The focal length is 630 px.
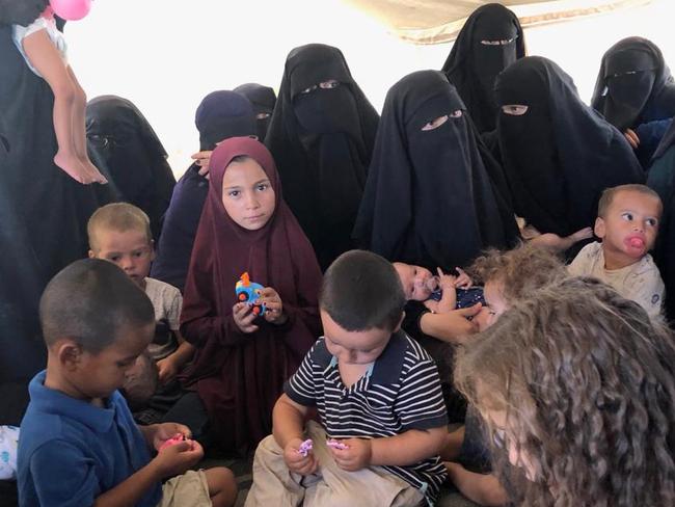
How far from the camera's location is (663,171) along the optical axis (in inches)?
106

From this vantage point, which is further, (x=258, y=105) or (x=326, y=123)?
(x=258, y=105)

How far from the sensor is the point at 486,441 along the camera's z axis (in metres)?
1.47

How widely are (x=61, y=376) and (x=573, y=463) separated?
3.91 ft

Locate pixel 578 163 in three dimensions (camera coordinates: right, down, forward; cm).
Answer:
(113, -42, 292)

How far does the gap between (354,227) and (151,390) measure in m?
1.21

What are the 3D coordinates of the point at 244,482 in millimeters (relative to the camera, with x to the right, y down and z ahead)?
(-349, 860, 2350)

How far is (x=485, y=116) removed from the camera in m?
3.81

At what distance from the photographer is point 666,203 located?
267cm

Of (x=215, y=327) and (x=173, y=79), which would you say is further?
(x=173, y=79)

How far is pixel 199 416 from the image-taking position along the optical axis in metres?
2.43

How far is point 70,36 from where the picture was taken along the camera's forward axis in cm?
373

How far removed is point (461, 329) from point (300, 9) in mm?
3233

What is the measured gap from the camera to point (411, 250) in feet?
9.28

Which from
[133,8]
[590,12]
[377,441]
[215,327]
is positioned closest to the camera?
[377,441]

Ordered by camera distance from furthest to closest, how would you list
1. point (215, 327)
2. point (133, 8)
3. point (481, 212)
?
point (133, 8), point (481, 212), point (215, 327)

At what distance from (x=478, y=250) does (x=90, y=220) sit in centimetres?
161

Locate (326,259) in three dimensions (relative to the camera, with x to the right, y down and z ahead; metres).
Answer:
(-0.06, 0.03, 3.33)

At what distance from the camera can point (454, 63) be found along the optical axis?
382 cm

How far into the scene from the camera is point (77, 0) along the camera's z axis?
2469 millimetres

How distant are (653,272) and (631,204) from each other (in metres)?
0.27

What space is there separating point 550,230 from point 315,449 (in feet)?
5.58

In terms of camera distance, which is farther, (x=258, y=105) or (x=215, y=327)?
(x=258, y=105)
